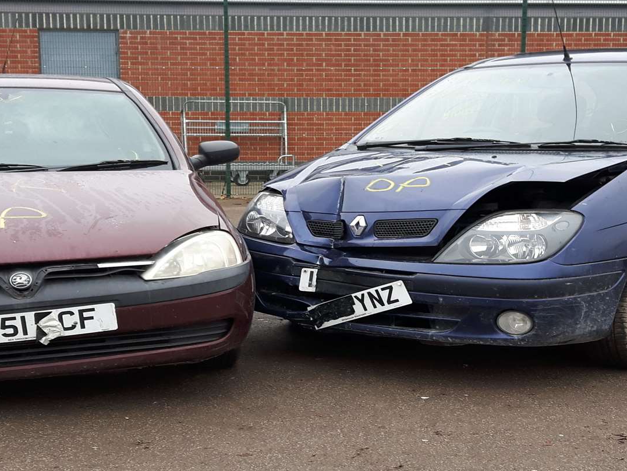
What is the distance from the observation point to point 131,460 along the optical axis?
2.93 meters

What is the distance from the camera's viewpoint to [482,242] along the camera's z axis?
3.61 m

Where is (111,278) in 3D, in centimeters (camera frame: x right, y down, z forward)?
(-72, 15, 321)

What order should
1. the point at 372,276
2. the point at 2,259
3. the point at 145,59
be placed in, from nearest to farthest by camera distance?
the point at 2,259 → the point at 372,276 → the point at 145,59

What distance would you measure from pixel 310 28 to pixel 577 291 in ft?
33.7

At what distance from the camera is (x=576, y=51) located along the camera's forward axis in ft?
17.3

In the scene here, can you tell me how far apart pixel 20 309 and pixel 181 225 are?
702 millimetres

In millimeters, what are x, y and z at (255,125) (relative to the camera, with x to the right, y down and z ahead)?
(-852, -1621, 13324)

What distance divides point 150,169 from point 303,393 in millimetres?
1229

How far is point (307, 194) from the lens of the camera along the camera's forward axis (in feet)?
13.3

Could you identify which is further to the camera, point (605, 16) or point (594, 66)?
point (605, 16)

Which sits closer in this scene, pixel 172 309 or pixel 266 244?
pixel 172 309

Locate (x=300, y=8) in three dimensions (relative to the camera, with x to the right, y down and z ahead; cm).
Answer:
(-20, -344, 1366)

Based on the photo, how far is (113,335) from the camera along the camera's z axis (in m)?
3.22

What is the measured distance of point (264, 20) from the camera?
13.2m

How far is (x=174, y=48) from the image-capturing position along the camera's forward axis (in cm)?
1319

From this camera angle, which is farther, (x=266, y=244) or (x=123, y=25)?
(x=123, y=25)

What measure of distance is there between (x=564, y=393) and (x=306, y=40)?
10225 mm

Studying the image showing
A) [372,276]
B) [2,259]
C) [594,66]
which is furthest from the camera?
[594,66]

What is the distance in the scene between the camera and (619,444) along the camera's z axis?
3134 mm

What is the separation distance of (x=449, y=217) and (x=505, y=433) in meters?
0.89

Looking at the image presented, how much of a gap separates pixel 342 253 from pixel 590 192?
3.41 ft

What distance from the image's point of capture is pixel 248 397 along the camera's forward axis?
3625 mm
